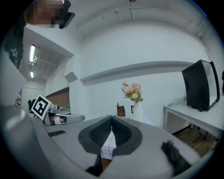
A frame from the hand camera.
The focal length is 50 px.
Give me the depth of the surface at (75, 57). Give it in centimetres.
roughly 97.6 centimetres
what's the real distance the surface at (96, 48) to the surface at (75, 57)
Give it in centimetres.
roughly 53.7 centimetres
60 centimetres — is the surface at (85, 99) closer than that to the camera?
no
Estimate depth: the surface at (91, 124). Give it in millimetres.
roughly 72 millimetres
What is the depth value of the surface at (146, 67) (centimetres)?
roughly 80.9 centimetres
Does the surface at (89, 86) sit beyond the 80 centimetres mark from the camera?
yes
